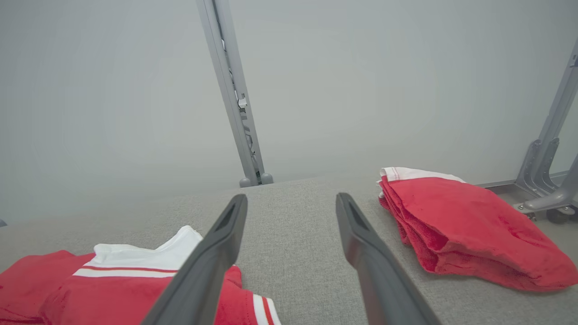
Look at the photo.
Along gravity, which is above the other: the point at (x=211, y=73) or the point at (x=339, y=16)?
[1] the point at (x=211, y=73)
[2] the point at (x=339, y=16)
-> 2
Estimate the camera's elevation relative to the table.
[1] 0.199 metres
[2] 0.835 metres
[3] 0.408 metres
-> 1
